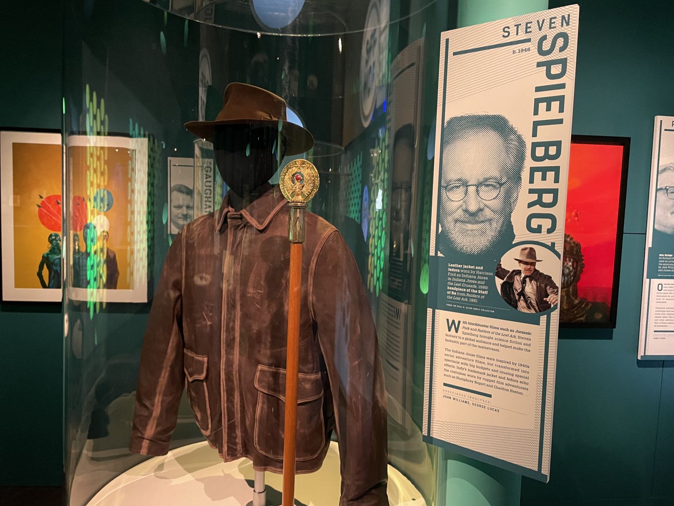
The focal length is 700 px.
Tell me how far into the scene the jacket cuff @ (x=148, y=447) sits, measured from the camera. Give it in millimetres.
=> 1905 millimetres
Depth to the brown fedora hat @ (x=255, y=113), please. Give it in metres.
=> 1.740 metres
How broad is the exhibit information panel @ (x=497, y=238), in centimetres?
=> 35.8 centimetres
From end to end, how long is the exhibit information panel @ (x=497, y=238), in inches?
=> 48.6 inches
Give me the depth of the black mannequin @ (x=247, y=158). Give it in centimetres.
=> 176.7 centimetres
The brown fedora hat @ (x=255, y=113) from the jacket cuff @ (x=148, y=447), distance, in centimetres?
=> 93.9 centimetres
